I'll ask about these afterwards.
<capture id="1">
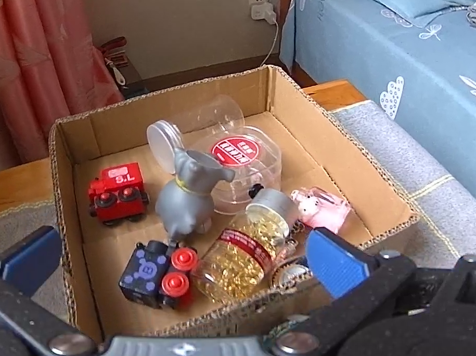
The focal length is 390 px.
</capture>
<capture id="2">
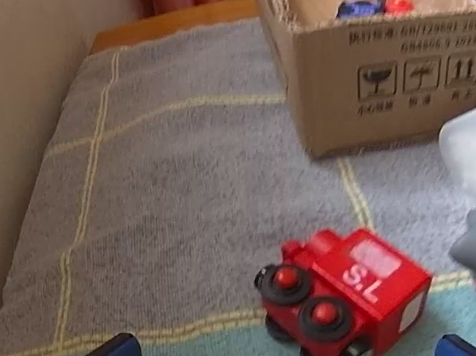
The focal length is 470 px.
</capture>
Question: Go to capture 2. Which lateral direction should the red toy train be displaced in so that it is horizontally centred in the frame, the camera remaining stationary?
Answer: left

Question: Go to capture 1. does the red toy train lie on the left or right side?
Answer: left

